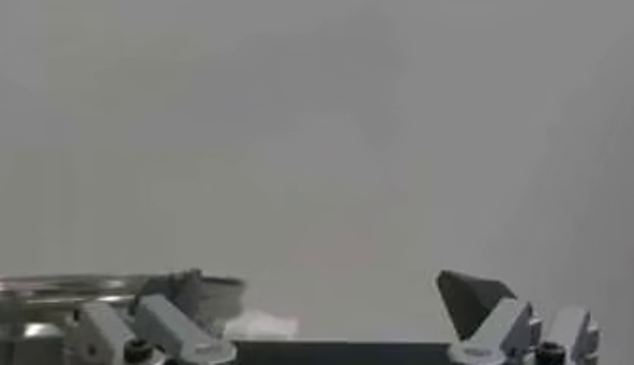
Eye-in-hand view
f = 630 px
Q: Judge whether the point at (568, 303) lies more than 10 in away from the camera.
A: Yes
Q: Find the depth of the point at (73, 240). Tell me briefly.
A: Estimated at 30.3 in.
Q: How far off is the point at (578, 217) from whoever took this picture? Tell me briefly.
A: 30.7 in.
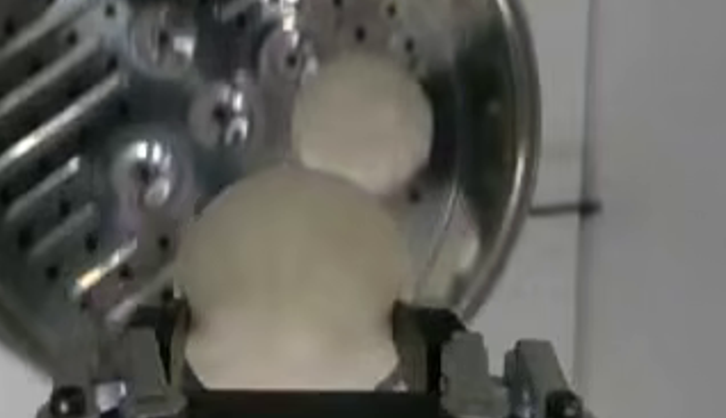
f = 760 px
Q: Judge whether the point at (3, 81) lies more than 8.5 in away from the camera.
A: Yes
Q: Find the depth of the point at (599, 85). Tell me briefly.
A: Estimated at 25.7 in.
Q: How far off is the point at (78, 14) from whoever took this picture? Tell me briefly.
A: 14.6 in.
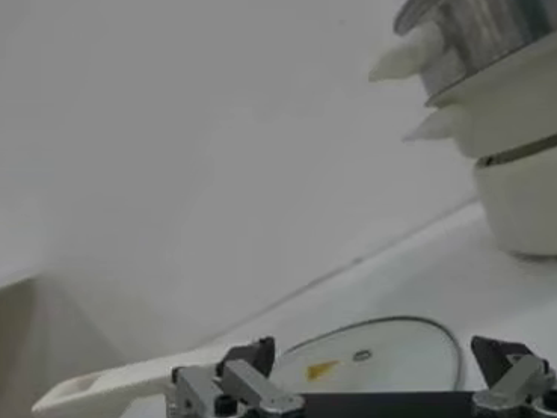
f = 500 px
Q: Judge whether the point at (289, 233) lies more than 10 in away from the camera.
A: Yes
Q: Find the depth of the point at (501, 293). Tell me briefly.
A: Estimated at 13.8 in.
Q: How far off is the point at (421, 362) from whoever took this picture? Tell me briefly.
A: 12.0 in.
